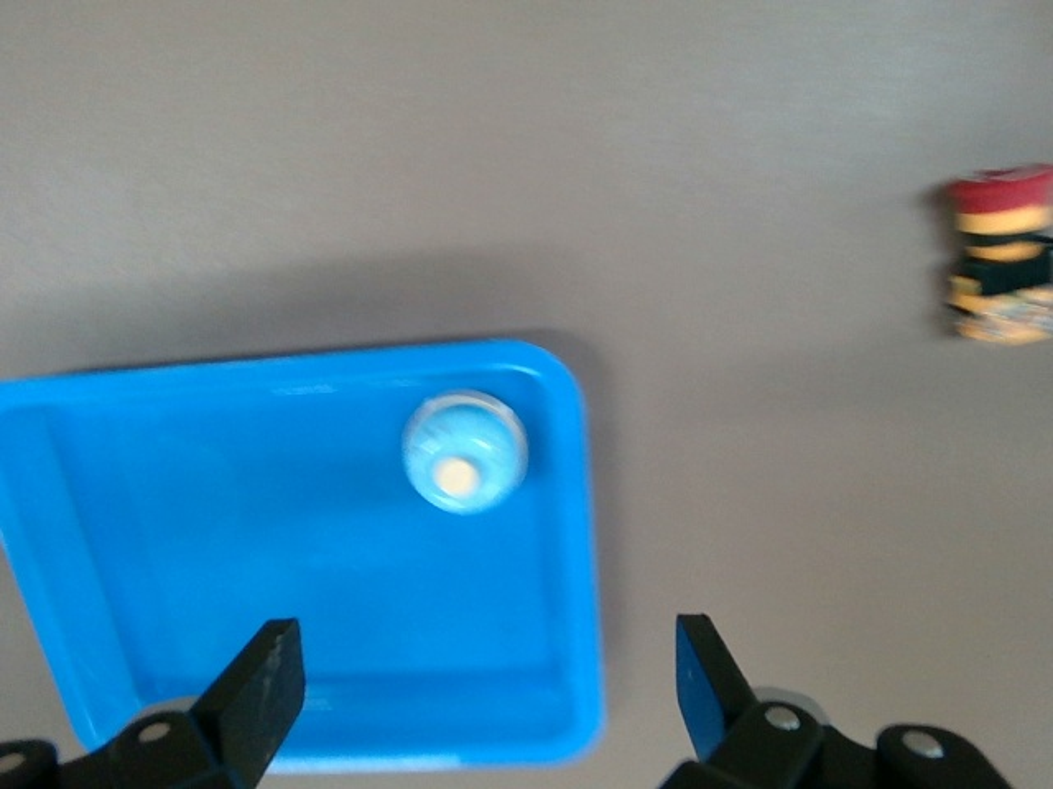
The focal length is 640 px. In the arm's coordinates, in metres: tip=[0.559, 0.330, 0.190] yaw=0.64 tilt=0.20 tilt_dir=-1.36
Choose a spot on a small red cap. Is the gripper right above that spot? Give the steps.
Small red cap: at (989, 189)
Spot straight below the gripper: (535, 407)
Error right in the image ≈ 0.203 m
Error up in the image ≈ 0.108 m
Image right, in the arm's axes = (cos(yaw), sin(yaw)) = (cos(0.64), sin(0.64)) = (0.802, 0.597)
Image up, in the arm's axes = (-sin(yaw), cos(yaw)) = (-0.597, 0.802)
Move = error right × image right + error up × image up = 0.203 × (0.802, 0.597) + 0.108 × (-0.597, 0.802) = (0.098, 0.208) m
New position = tip + move = (0.559, 0.330) + (0.098, 0.208) = (0.657, 0.538) m
Length of the move = √(0.098² + 0.208²) = 0.230 m
Lined up (within 0.02 m)? 0.230 ≥ 0.02, so no
